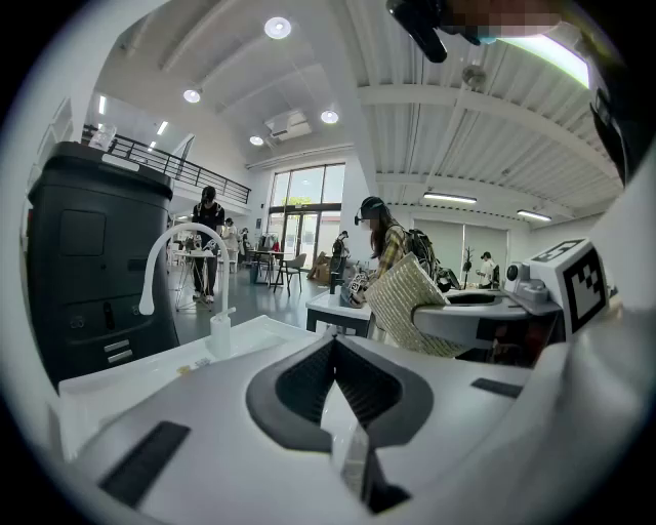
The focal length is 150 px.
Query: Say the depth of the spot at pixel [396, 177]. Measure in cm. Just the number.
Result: 317.6
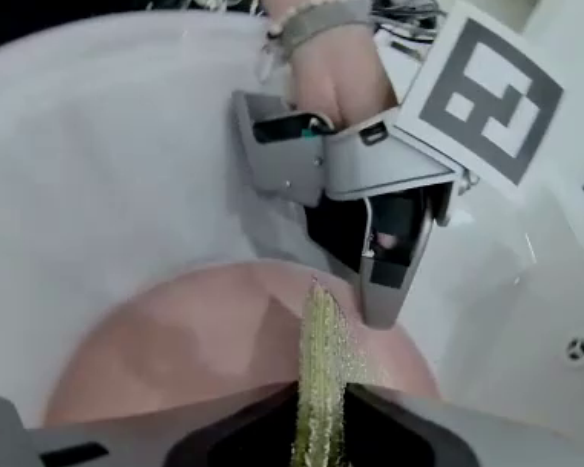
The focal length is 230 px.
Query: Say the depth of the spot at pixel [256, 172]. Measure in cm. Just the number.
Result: 13.3
